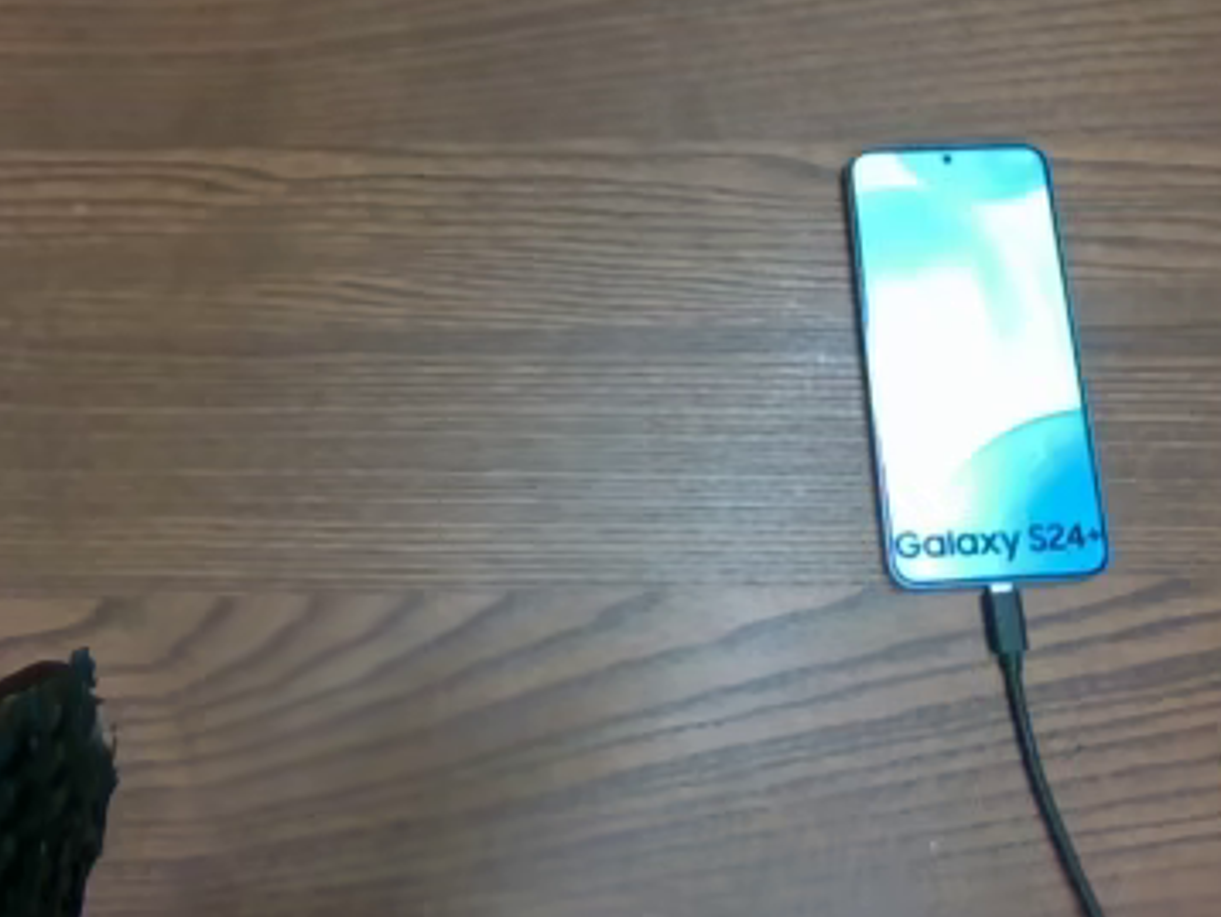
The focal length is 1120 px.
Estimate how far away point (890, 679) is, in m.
0.366
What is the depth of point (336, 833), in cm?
34.7
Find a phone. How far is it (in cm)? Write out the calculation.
Location: (973, 381)
Endpoints: (949, 148), (1000, 579)
Size in pixels = √((1000 − 949)² + (579 − 148)²) = 434 px
True size ≈ 15.5 cm
Depth = focal length × true size ÷ size in pixels = 1120 × 15.5 ÷ 434 = 40.0 cm
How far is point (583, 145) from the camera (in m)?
0.415
